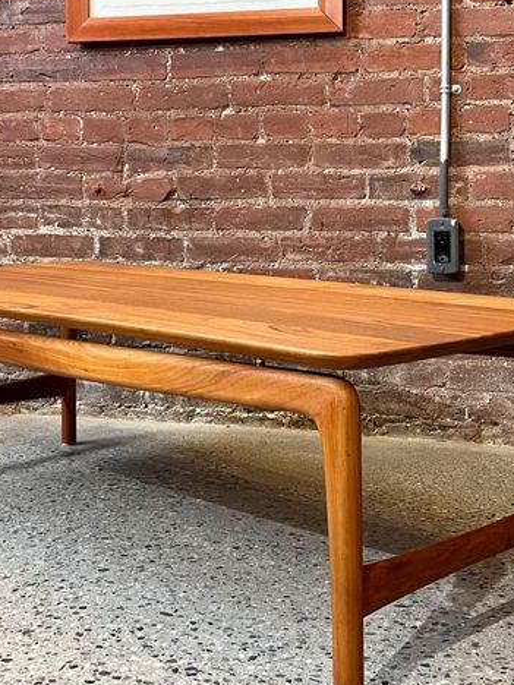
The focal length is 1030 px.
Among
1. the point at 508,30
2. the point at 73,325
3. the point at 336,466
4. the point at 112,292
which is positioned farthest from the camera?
the point at 508,30

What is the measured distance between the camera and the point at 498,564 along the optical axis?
184 centimetres

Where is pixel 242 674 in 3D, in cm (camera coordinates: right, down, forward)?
(-2, 45, 146)

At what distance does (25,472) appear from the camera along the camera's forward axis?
240 centimetres

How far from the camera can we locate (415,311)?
1.66 metres

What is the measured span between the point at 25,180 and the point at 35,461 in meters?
0.84

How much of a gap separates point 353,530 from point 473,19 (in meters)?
1.59

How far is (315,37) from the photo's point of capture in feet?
8.40

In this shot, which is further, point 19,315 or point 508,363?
point 508,363

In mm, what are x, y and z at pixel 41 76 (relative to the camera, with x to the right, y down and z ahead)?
(-602, -740, 2806)

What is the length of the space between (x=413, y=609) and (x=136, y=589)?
1.47 feet

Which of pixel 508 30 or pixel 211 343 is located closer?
pixel 211 343

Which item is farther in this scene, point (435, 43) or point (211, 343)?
point (435, 43)

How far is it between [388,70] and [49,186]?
1001 millimetres

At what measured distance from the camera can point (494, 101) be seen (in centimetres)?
246

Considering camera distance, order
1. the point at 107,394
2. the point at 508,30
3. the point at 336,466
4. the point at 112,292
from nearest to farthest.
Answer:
the point at 336,466 < the point at 112,292 < the point at 508,30 < the point at 107,394

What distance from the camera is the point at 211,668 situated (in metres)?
1.48

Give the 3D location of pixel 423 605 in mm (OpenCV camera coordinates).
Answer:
(262, 408, 1679)

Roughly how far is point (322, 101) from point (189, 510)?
1099mm

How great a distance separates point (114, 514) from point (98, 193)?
1042mm

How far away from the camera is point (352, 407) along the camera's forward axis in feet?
4.20

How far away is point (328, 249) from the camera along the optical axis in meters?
2.64

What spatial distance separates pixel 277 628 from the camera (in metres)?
1.60
